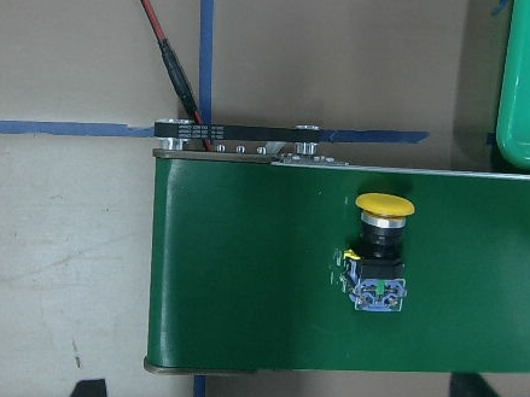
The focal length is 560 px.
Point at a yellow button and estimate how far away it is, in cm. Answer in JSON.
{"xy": [380, 204], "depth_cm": 38.7}
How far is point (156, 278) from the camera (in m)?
0.391
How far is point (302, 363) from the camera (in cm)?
40.4
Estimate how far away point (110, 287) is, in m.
0.462
